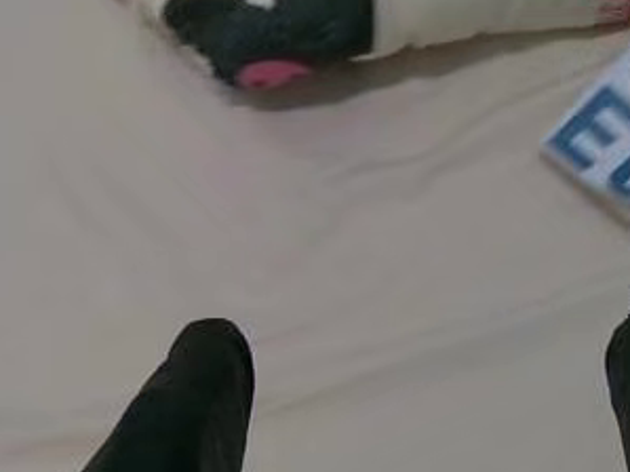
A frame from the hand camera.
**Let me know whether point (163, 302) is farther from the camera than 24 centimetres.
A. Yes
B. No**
A

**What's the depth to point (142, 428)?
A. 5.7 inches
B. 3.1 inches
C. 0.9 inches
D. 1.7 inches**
B

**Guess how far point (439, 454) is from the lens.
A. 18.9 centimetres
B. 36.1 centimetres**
B

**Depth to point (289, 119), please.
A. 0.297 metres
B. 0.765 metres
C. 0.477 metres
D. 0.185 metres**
C

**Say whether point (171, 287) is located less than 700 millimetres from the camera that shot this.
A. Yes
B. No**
A

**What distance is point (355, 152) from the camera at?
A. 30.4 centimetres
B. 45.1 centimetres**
B

